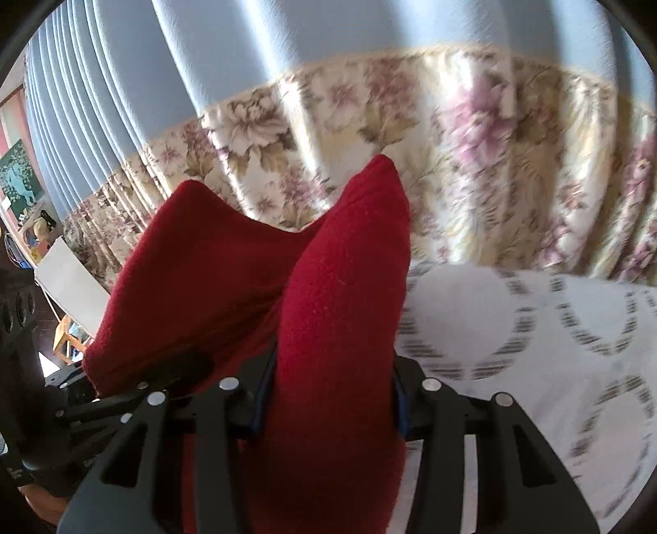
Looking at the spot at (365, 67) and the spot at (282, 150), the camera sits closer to the spot at (365, 67).
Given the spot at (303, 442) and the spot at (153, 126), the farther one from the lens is the spot at (153, 126).
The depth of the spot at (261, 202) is 536 millimetres.
